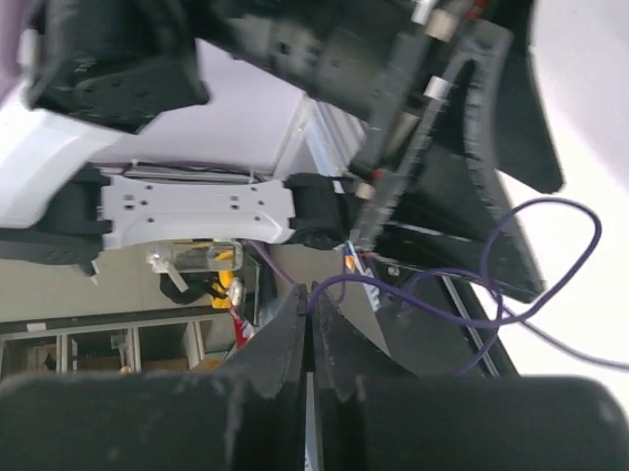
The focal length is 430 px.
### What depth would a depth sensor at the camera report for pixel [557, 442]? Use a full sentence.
From where the picture was taken, pixel [557, 442] is about 1.2 inches away.

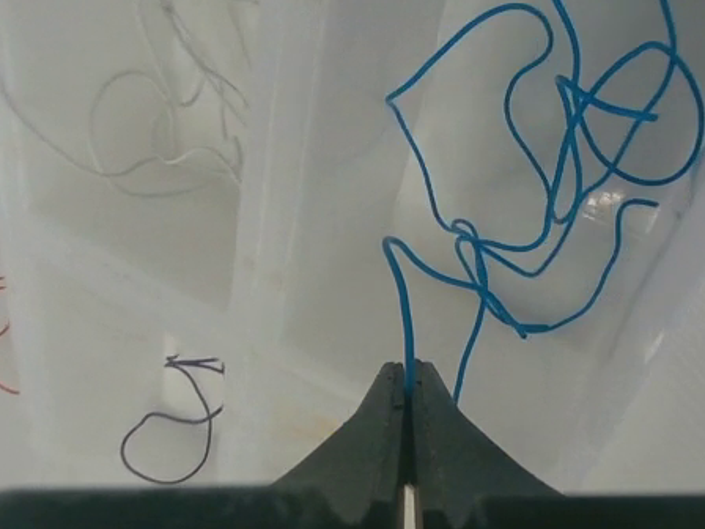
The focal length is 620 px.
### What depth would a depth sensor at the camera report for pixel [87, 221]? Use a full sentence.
From where the picture was taken, pixel [87, 221] is about 10.1 inches away.

